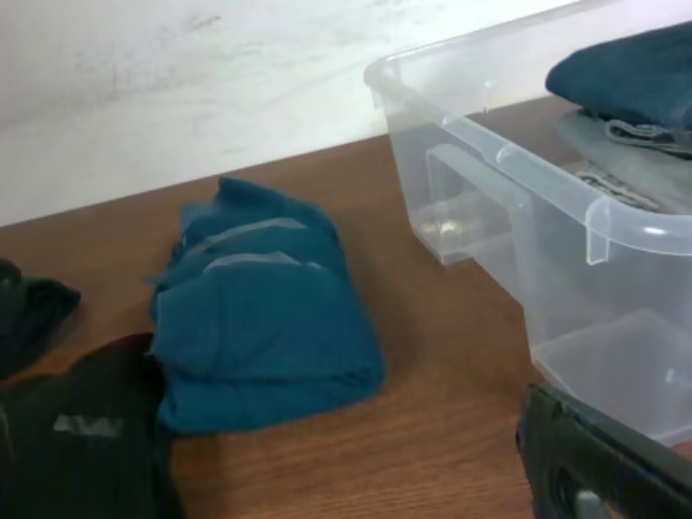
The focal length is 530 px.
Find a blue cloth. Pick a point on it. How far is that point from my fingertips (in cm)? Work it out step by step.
Where the fingertips would meet: at (264, 414), depth ≈ 9.5 cm
Blue cloth: at (264, 346), depth ≈ 27.5 cm
Ahead = object depth − fingertip depth = 27.5 − 9.5 = 18.0 cm
Right of the fingertips ≈ -0.2 cm
Down from the fingertips ≈ 2.8 cm
Distance = √(ahead² + right² + down²) = √(18.0² + (-0.2)² + 2.8²) = 18.2 cm
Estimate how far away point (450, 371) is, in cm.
30.5
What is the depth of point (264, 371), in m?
0.277
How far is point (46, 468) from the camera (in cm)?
23.3
